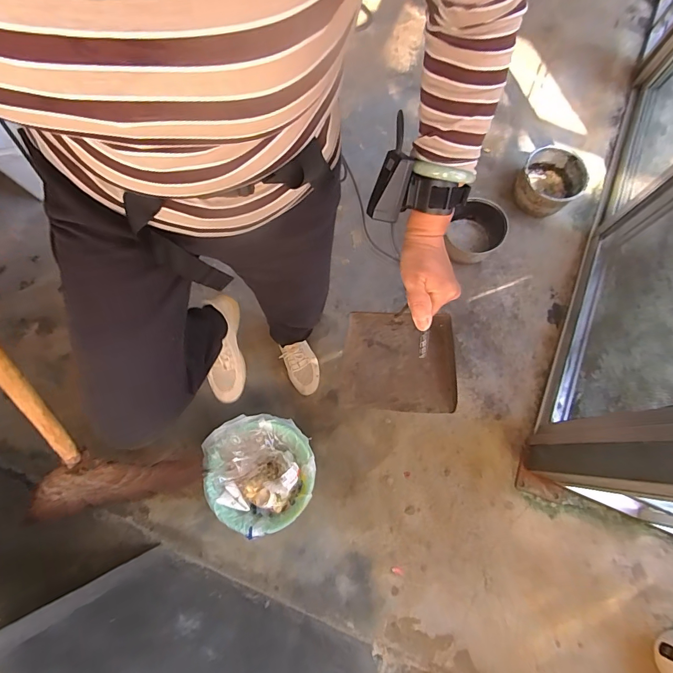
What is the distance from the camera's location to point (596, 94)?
64.04 inches

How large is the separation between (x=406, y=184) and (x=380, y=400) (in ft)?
2.06

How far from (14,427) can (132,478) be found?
2.450 feet

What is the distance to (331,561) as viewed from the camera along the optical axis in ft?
3.60

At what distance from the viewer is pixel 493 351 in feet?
4.22

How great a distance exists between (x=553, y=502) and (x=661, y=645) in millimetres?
391

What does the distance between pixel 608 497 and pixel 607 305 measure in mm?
625

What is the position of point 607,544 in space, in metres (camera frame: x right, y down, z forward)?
(0.764, 0.586, 1.101)

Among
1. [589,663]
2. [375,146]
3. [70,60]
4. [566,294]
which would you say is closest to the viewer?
[70,60]

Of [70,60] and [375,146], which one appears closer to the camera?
[70,60]

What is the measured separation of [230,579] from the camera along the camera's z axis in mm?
1068

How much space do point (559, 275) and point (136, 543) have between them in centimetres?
158.4

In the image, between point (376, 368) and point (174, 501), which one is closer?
point (376, 368)

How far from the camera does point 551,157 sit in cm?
138.8

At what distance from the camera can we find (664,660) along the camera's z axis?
982mm

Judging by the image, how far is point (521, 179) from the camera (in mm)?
1363

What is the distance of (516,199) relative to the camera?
4.769ft

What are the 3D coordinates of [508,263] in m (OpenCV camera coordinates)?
(0.600, -0.253, 1.357)

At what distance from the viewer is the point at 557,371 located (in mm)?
1271

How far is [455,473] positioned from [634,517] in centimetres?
50.5

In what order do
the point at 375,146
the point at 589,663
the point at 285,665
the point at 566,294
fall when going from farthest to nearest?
the point at 375,146, the point at 566,294, the point at 589,663, the point at 285,665

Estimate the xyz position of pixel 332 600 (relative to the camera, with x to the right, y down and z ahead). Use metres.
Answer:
(-0.012, 0.724, 1.068)

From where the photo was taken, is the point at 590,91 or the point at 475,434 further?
the point at 590,91
